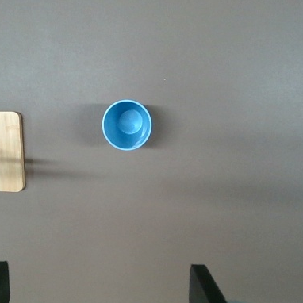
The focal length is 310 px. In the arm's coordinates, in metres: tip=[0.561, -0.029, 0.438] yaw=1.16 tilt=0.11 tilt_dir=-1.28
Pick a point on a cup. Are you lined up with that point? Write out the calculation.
Cup: at (128, 125)
Spot straight below the gripper: (132, 161)
Offset right in the image ≈ -0.007 m
Offset up in the image ≈ 0.071 m
Image right, in the arm's axes = (cos(yaw), sin(yaw)) = (cos(1.16), sin(1.16)) = (0.399, 0.917)
Image up, in the arm's axes = (-sin(yaw), cos(yaw)) = (-0.917, 0.399)
Move = offset right × image right + offset up × image up = -0.007 × (0.399, 0.917) + 0.071 × (-0.917, 0.399) = (-0.068, 0.022) m
New position = tip + move = (0.561, -0.029) + (-0.068, 0.022) = (0.493, -0.007) m
Length of the move = √((-0.068)² + 0.022²) = 0.071 m
Lined up (within 0.02 m)? 0.071 ≥ 0.02, so no
